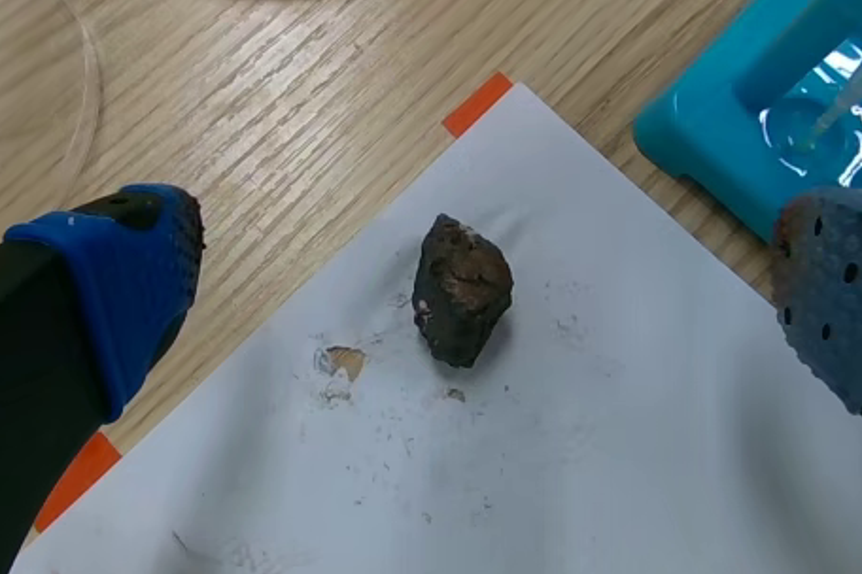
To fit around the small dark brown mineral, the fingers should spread 18 millimetres.
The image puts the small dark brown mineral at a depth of 137 millimetres.
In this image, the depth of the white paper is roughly 145 millimetres.
